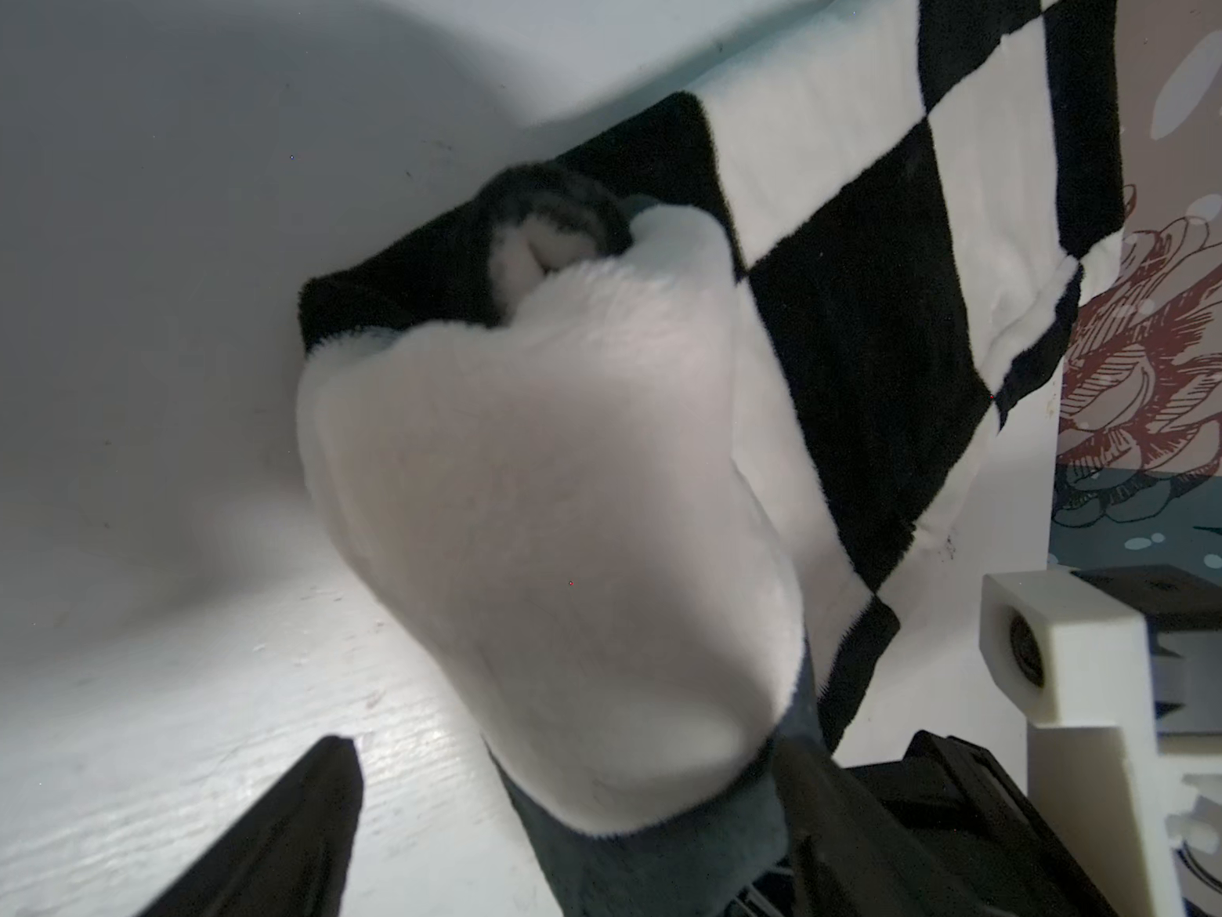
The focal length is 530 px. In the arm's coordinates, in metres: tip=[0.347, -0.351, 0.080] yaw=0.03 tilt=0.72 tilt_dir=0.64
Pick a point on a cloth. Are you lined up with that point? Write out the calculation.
Cloth: at (895, 151)
Where the gripper would land if lowered straight down: (439, 637)
Error right in the picture ≈ 0.207 m
Error up in the picture ≈ 0.167 m
Picture right, in the arm's axes = (cos(yaw), sin(yaw)) = (cos(0.03), sin(0.03)) = (1.000, 0.030)
Picture up, in the arm's axes = (-sin(yaw), cos(yaw)) = (-0.030, 1.000)
Move = error right * picture right + error up * picture up = 0.207 * (1.000, 0.030) + 0.167 * (-0.030, 1.000) = (0.202, 0.173) m
Target = tip + move = (0.347, -0.351) + (0.202, 0.173) = (0.549, -0.178) m
Distance to move = sqrt(0.202^2 + 0.173^2) = 0.266 m
Lined up (within 0.02 m)? 0.266 >= 0.02, so no
